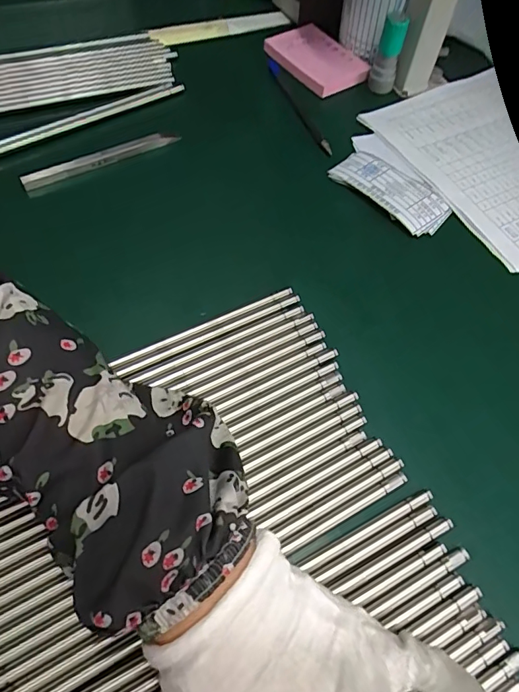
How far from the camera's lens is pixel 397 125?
0.44 metres

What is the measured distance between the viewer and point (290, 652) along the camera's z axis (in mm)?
187

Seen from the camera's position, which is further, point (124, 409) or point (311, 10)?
point (311, 10)

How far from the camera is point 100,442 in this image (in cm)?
18.9

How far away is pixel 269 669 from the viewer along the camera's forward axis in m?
0.18

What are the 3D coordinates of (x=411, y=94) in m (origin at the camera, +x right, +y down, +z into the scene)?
(0.152, -0.251, 0.465)

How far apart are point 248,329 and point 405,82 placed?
323 millimetres

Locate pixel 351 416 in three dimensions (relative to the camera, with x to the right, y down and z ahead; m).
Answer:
(0.057, 0.044, 0.288)

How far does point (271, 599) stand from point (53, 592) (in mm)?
114

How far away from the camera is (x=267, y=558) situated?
0.20m

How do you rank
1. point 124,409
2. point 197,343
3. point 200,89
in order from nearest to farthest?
point 124,409 < point 197,343 < point 200,89

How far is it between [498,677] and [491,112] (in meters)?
0.47

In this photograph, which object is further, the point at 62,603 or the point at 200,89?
the point at 200,89

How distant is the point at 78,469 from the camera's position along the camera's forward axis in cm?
18.5

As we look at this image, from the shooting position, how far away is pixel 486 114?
45.5cm

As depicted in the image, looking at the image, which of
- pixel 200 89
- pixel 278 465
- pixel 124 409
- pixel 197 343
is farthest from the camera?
pixel 200 89

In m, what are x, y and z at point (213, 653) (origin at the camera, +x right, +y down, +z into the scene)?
(-0.017, 0.116, 0.176)

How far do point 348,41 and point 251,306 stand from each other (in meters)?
0.34

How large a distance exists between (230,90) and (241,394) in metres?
0.34

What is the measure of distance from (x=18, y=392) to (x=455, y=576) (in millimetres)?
233

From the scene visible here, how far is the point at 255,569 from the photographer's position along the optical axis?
191 millimetres

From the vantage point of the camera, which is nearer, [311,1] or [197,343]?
[197,343]

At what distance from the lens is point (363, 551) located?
0.826 ft
